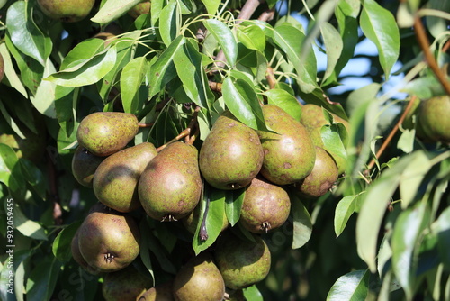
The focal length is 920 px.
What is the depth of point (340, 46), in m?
0.983
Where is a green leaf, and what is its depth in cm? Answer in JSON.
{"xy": [86, 70], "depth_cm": 88.8}
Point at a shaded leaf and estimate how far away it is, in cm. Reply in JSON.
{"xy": [223, 39], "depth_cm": 86.5}
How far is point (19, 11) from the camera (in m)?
1.019
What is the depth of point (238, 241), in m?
0.918
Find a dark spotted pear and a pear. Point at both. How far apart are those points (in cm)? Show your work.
Dark spotted pear: at (285, 148), depth ≈ 85.2 cm
Pear: at (230, 154), depth ≈ 82.6 cm
Gap across the image ≈ 5.1 cm
Depth gap = 85.2 - 82.6 = 2.6 cm
Distance = √(gap across the image² + depth gap²) = √(5.1² + 2.6²) = 5.7 cm
